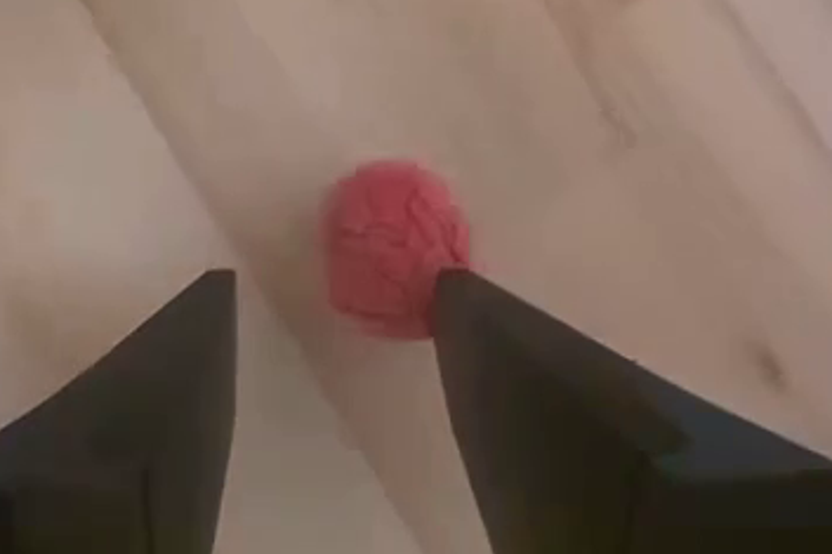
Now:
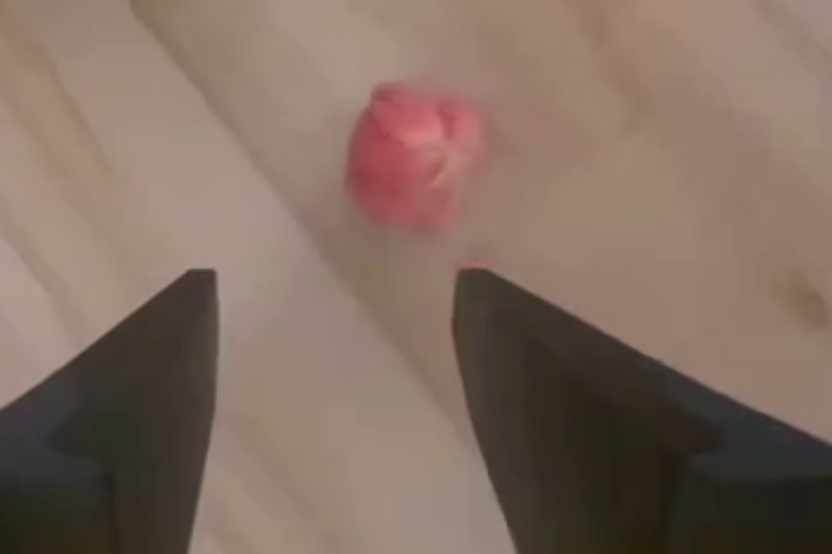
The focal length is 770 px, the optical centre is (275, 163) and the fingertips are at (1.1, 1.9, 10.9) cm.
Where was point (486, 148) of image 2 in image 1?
[455, 159]
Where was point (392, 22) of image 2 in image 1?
[361, 3]
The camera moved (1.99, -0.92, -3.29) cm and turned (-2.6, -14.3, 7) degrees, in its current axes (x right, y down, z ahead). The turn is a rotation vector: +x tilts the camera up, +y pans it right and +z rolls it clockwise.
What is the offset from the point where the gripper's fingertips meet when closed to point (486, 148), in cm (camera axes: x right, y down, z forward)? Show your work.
Same point in image 1: (455, 159)
Lens distortion: small
Without the rotation = (455, 159) rotated by (2.6, 14.3, -7) degrees = (671, 85)
Parallax in x = 671 - 486 = 185 px
Pixels from centre = 671 - 275 = 396 px
Depth = (focal length · move right - pixels from centre · move ahead) / parallax = (770 · 1.99 - 396 · (-3.29)) / 185 = (1532.3 - (-1302.84)) / 185 = 2835.14 / 185 = 15.3 cm
Right of the camera = (x - centre x) · depth / focal length = (486 - 275) · 15.3 / 770 = 4.2 cm
Down from the camera = (y - centre y) · depth / focal length = (148 - 163) · 15.3 / 770 = -0.3 cm
Offset = (right, down, depth) - fingertips = (4.2, -0.3, 15.3) - (1.1, 1.9, 10.9) = (3.1, -2.2, 4.4) cm
Is that point where the fingertips would close? no
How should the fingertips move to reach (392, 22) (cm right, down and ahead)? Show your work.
Same point in image 1: (361, 3)
Lens distortion: small
Without the rotation = (361, 3) rotated by (2.6, 14.3, -7) degrees = (543, -67)
Parallax in x = 543 - 392 = 151 px
Pixels from centre = 543 - 275 = 268 px
Depth = (focal length · move right - pixels from centre · move ahead) / parallax = (770 · 1.99 - 268 · (-3.29)) / 151 = (1532.3 - (-881.72)) / 151 = 2414.02 / 151 = 16.0 cm
Right of the camera = (x - centre x) · depth / focal length = (392 - 275) · 16.0 / 770 = 2.4 cm
Down from the camera = (y - centre y) · depth / focal length = (22 - 163) · 16.0 / 770 = -2.9 cm
Offset = (right, down, depth) - fingertips = (2.4, -2.9, 16.0) - (1.1, 1.9, 10.9) = (1.3, -4.8, 5.1) cm
Is that point where the fingertips would close? no
